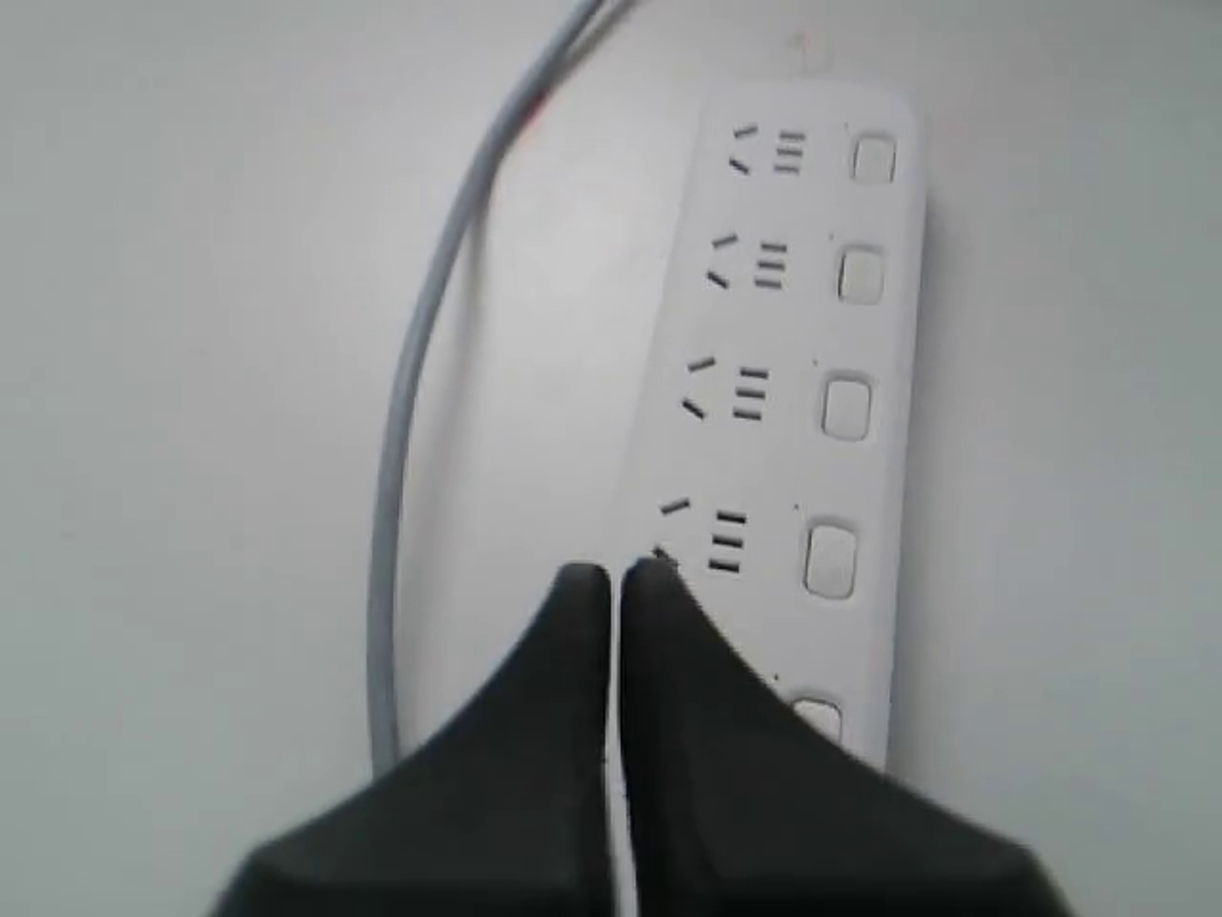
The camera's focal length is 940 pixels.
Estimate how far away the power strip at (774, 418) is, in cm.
22.8
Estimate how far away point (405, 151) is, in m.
0.333
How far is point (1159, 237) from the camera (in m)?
0.284
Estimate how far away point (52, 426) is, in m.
0.302
